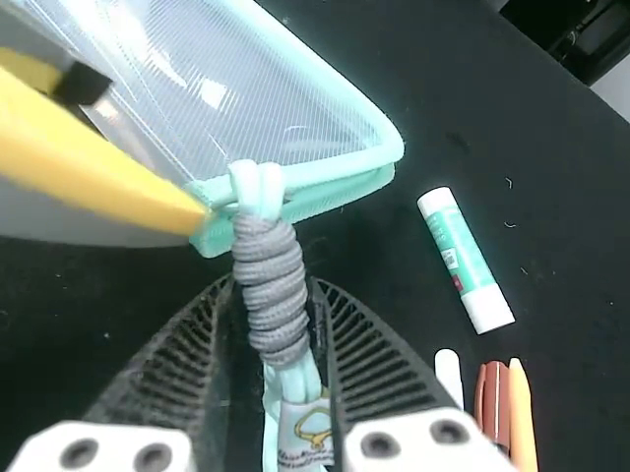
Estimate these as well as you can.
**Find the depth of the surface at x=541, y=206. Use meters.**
I'd estimate 0.287 m.

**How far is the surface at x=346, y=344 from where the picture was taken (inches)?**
It's 3.9 in away.

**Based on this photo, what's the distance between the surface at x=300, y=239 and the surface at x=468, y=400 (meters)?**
approx 0.111 m

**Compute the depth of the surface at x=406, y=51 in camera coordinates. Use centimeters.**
31.8 cm, roughly.

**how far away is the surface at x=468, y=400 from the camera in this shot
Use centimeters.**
Its depth is about 21.0 cm.

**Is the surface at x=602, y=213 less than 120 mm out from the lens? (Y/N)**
N

